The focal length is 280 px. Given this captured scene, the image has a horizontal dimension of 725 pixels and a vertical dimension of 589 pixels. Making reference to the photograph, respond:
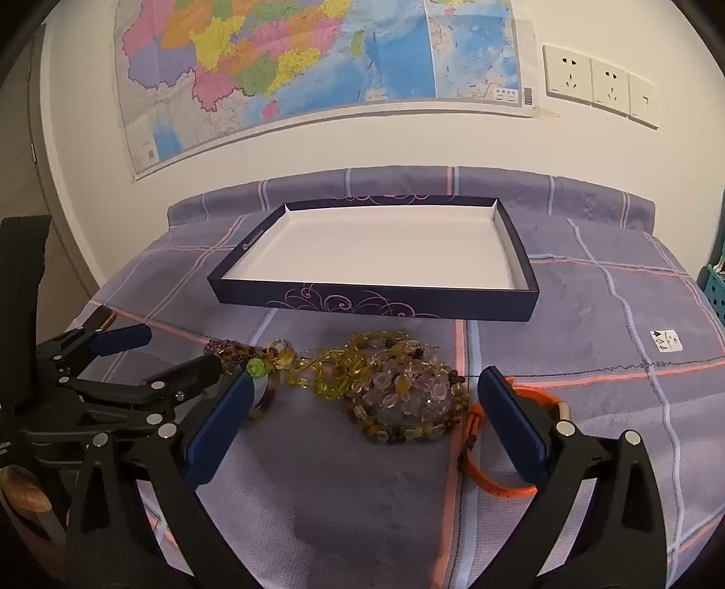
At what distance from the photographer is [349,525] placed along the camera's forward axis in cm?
10.4

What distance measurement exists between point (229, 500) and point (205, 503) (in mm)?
18

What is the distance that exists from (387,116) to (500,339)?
36.5 cm

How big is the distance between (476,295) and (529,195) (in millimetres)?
290

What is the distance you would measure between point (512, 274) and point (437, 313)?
0.094m

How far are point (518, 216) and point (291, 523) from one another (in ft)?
1.313

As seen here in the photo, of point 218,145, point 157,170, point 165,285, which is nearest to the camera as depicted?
point 165,285

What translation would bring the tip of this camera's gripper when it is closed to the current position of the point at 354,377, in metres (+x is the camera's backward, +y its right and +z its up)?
(-0.035, -0.008, -0.016)

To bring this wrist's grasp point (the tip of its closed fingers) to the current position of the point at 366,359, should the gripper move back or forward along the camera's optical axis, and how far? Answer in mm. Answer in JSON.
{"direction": "forward", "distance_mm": 43}

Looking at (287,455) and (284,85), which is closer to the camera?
(287,455)

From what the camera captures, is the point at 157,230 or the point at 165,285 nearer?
the point at 165,285

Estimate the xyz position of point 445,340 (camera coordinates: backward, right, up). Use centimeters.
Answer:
(-19.6, 5.8, -3.5)

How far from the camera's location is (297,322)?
23.1cm

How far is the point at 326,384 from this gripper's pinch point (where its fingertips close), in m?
0.056

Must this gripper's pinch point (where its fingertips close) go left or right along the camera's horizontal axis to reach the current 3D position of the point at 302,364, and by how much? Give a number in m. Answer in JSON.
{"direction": "left", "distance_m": 0.047}

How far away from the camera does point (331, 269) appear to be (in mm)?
283

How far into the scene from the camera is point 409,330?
0.209 metres

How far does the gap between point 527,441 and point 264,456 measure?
0.145 metres

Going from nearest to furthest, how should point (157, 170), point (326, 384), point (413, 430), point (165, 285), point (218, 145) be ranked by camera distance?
point (413, 430) < point (326, 384) < point (165, 285) < point (218, 145) < point (157, 170)

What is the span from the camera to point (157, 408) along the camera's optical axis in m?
0.084

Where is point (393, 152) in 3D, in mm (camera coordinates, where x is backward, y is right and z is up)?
(-406, 46, 225)

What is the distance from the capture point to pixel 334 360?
0.188m

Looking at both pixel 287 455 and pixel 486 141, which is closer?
pixel 287 455

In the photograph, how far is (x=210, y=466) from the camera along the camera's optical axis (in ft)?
0.201

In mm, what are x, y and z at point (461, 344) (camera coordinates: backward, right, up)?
(-191, 69, -38)

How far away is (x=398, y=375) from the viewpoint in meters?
0.152

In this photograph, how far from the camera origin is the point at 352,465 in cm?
13.3
